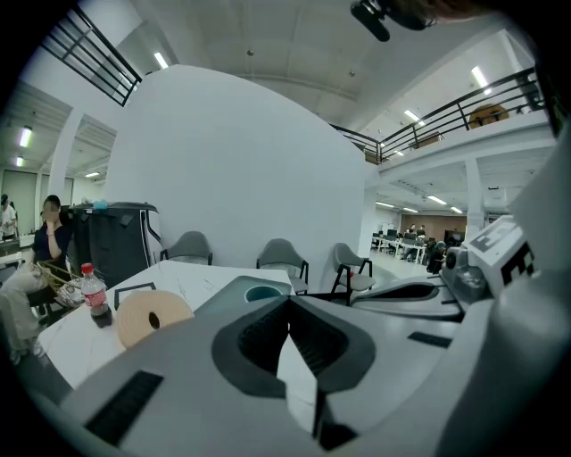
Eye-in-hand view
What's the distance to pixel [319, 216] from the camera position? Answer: Its depth is about 4.9 feet.
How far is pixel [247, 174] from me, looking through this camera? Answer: The depth is 4.4 feet.
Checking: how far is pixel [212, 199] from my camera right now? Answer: I'd say 4.4 feet.
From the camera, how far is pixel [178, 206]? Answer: 4.2 feet.
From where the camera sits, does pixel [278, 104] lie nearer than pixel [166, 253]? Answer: no
